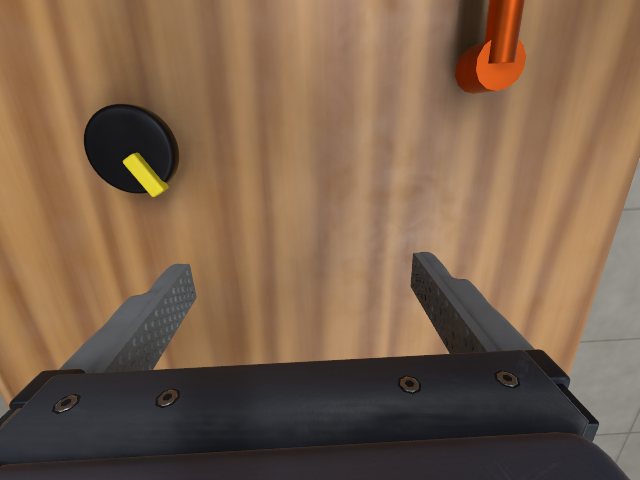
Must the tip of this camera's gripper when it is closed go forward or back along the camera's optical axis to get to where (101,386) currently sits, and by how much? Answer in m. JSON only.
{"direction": "back", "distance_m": 0.093}

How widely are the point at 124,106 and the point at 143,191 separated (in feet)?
0.208

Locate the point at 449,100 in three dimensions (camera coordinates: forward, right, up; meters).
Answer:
(0.273, 0.111, 0.120)

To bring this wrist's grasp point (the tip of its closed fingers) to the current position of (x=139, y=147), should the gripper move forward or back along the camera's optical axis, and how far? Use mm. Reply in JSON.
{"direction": "forward", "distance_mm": 82}

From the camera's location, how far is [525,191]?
12.04 inches

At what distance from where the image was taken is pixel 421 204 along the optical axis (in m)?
0.307

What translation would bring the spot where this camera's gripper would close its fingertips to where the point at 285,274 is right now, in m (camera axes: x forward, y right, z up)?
(0.166, -0.027, -0.018)

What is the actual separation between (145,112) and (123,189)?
64 millimetres

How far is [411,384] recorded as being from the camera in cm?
6.6

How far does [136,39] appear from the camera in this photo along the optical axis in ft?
0.814

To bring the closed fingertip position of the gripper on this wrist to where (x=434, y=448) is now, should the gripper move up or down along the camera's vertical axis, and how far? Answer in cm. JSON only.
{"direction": "down", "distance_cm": 1.7}

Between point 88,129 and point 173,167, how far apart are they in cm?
6.4

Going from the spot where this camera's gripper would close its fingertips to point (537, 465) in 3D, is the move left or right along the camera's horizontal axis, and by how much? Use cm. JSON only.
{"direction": "right", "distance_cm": 4.3}

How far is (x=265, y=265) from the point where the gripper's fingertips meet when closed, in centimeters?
16.8

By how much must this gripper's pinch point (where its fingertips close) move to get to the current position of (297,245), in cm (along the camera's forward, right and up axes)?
(15.4, -1.4, 1.3)

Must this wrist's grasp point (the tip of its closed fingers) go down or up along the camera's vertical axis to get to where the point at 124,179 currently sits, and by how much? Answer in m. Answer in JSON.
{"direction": "up", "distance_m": 0.066}

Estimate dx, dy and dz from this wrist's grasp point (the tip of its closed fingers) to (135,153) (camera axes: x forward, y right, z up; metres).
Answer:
(0.079, -0.132, 0.084)

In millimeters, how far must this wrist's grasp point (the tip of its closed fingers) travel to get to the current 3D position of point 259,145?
162

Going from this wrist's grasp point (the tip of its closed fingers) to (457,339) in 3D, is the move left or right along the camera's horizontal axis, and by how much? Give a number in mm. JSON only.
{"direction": "right", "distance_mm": 57}

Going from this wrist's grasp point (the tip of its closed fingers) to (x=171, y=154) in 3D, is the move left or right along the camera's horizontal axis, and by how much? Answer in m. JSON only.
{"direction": "left", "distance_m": 0.107}
